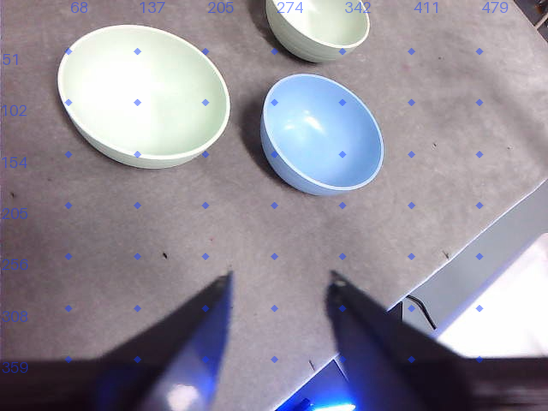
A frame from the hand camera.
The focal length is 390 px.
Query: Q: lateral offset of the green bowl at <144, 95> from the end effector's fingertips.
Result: 13.4 centimetres to the left
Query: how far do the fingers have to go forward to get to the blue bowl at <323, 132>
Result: Around 34.7 centimetres
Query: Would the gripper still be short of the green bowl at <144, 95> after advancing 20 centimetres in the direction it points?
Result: Yep
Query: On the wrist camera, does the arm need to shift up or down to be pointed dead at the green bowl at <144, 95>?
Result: Up
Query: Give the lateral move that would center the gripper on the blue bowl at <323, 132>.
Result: 4.8 centimetres to the right
